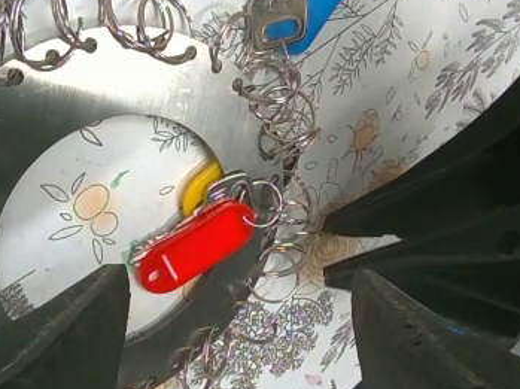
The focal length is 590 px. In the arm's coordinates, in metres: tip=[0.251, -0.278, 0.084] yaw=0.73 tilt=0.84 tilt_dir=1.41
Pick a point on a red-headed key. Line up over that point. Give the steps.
Red-headed key: pixel (195, 246)
Going straight down, the gripper lands at: (111, 206)
Error right in the picture ≈ 0.029 m
Error up in the picture ≈ -0.022 m
Picture right, in the arm's axes = (cos(yaw), sin(yaw)) = (cos(0.73), sin(0.73)) = (0.745, 0.667)
Picture up, in the arm's axes = (-sin(yaw), cos(yaw)) = (-0.667, 0.745)
Move = error right × picture right + error up × picture up = 0.029 × (0.745, 0.667) + (-0.022) × (-0.667, 0.745) = (0.036, 0.003) m
New position = tip + move = (0.251, -0.278) + (0.036, 0.003) = (0.287, -0.275) m
Length of the move = √(0.036² + 0.003²) = 0.036 m
Already lined up (within 0.02 m)? 0.036 ≥ 0.02, so no
